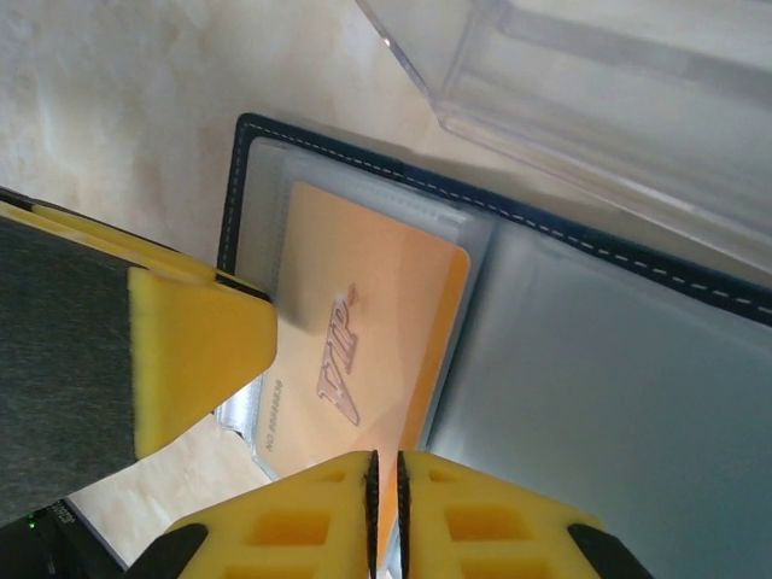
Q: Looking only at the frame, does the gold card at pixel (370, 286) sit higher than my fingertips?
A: Yes.
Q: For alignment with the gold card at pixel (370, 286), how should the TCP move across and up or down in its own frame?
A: Aligning the claw with the gold card at pixel (370, 286) in gripper coordinates takes 0.4 centimetres to the left and 2.7 centimetres up.
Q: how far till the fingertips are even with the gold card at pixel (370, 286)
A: Depth-wise, along the approach, the gold card at pixel (370, 286) lies in front of the fingers by 2.9 centimetres.
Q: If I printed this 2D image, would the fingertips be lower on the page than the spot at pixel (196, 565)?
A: No.
